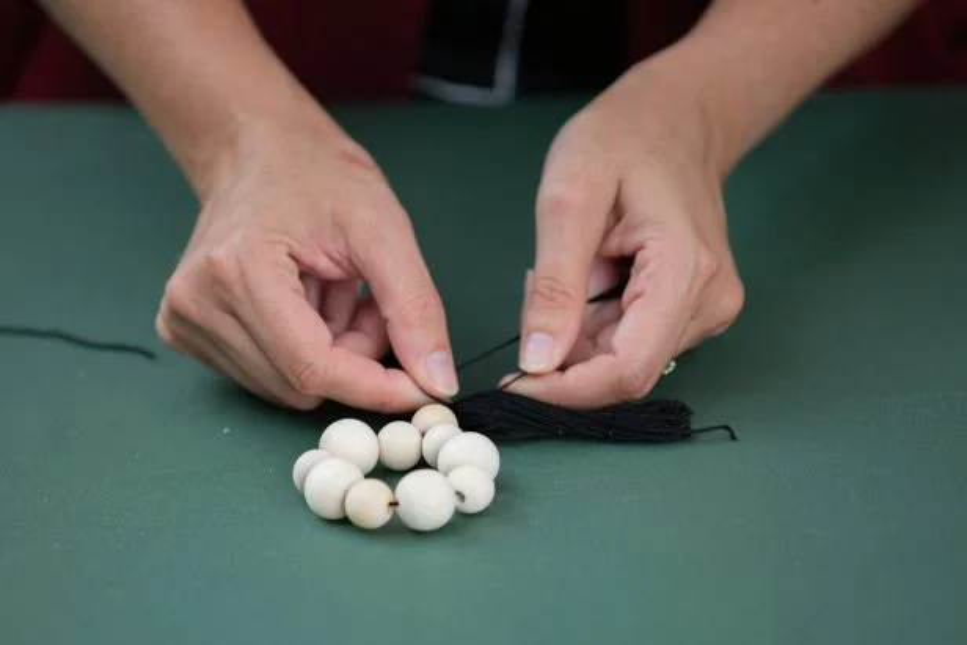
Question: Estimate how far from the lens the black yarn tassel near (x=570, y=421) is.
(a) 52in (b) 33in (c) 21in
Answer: (b) 33in

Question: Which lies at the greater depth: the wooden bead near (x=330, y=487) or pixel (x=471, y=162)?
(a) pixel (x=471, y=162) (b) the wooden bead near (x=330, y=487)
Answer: (a) pixel (x=471, y=162)

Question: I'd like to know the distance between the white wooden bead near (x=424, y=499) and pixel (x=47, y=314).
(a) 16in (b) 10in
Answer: (b) 10in

